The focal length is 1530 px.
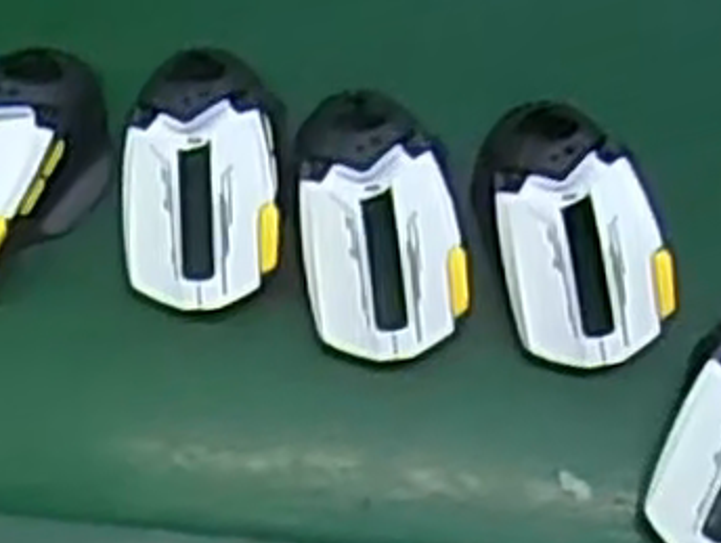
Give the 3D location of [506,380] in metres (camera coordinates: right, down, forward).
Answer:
(0.059, 0.044, 0.617)

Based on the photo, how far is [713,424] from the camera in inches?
23.08

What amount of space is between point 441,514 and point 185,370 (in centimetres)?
11.6

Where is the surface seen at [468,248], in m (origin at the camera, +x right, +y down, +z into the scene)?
(0.043, -0.009, 0.624)

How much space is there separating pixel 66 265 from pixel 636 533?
0.253 meters

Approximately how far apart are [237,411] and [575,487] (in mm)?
137

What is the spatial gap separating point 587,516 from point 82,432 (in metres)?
0.202

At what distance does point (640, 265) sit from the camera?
609 millimetres

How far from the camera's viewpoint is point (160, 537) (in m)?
0.584

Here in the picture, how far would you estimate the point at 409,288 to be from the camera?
607mm

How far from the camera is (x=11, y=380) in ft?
2.004

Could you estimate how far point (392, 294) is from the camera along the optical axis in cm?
60.7

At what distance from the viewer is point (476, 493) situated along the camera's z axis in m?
0.602

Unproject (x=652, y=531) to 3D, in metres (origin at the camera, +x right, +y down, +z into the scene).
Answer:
(0.114, 0.101, 0.594)

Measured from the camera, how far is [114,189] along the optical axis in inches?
24.87

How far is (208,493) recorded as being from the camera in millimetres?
591

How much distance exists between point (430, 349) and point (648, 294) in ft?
0.289

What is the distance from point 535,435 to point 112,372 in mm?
171
